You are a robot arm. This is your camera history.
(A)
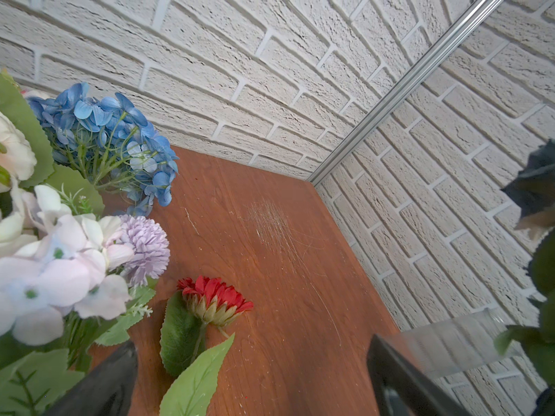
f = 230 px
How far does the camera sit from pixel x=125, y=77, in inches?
14.7 inches
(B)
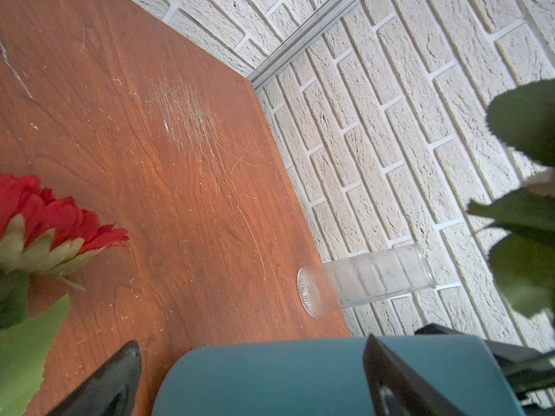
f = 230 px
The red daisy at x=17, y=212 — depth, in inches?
4.0 inches
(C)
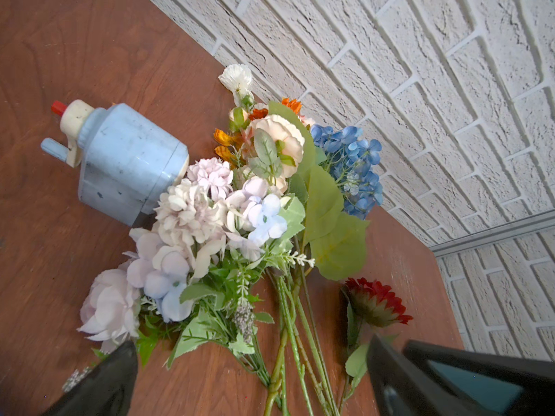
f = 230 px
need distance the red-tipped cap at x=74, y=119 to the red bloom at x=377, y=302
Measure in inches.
15.9 inches
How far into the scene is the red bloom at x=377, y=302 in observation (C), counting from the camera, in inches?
14.2 inches
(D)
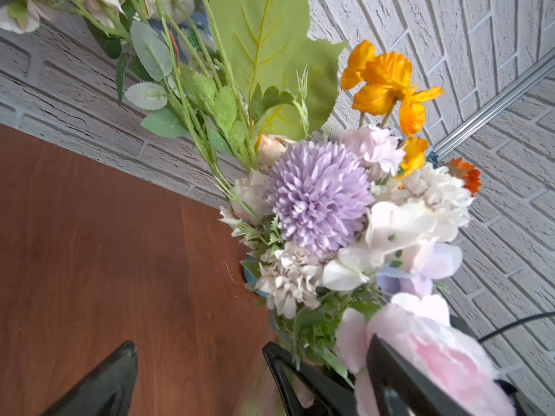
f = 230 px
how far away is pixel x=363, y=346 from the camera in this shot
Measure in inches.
4.1 inches
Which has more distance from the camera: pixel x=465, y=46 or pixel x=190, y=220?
pixel x=465, y=46
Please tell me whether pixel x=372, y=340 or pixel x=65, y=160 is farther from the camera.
pixel x=65, y=160
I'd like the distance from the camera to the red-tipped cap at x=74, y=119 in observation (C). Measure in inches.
5.9 inches
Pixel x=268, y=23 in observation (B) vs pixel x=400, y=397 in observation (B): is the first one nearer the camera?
no
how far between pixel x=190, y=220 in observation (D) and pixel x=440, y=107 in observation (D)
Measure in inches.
28.0 inches
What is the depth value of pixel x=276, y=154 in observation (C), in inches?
10.5 inches
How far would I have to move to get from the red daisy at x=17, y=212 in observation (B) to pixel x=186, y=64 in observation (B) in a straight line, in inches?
15.0 inches
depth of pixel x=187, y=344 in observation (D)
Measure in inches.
12.8 inches
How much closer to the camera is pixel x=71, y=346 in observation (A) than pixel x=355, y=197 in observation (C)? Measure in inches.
13.3 inches
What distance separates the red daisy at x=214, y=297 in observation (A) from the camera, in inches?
10.0 inches
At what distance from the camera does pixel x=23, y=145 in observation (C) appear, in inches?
7.0 inches
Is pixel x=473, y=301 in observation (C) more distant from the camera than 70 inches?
no
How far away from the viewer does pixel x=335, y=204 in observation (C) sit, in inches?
14.3 inches
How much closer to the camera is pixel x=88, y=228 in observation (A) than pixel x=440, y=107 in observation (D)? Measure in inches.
22.4 inches
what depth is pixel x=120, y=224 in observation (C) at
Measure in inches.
8.0 inches
